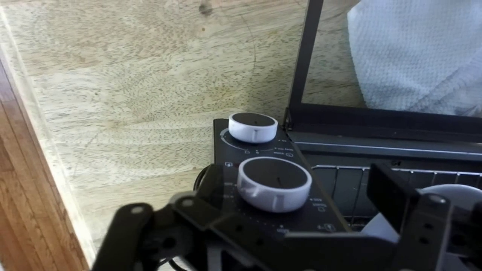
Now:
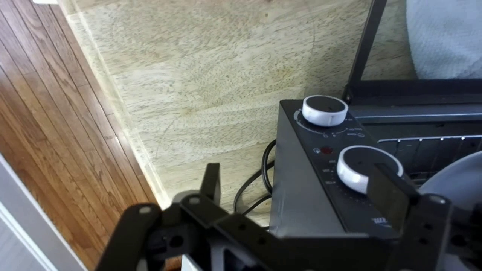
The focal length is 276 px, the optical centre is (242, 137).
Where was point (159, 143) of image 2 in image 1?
[79, 159]
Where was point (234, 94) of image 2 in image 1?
[167, 110]
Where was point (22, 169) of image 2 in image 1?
out of view
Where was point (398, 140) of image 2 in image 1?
[337, 168]
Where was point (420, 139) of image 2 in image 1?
[363, 169]
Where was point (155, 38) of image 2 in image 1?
[81, 41]
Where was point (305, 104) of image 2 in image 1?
[230, 118]
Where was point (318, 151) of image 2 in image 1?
[229, 165]
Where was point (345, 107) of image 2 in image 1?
[274, 123]
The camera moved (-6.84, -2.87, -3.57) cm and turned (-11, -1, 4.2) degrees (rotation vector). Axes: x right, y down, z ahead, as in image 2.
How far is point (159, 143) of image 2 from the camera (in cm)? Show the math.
Match in image 1: (79, 159)
Lens distortion: small
With the camera's turn undone = (79, 159) rotated by (11, 1, -4.2) degrees = (86, 118)
Shift in x = 86 - 159 = -73 px
Pixels from centre = 86 - 242 = -156 px
Depth = (focal length × move right - pixels from centre × move ahead) / shift = (276 × (-6.84) - (-156) × (-3.57)) / (-73) = (-1887.84 - 556.92) / (-73) = -2444.76 / (-73) = 33.5 cm
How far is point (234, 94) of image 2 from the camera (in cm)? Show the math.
Match in image 1: (167, 110)
Lens distortion: small
With the camera's turn undone = (167, 110) rotated by (11, 1, -4.2) degrees = (166, 61)
Shift in x = 166 - 234 = -68 px
Pixels from centre = 166 - 242 = -76 px
Depth = (focal length × move right - pixels from centre × move ahead) / shift = (276 × (-6.84) - (-76) × (-3.57)) / (-68) = (-1887.84 - 271.32) / (-68) = -2159.16 / (-68) = 31.8 cm
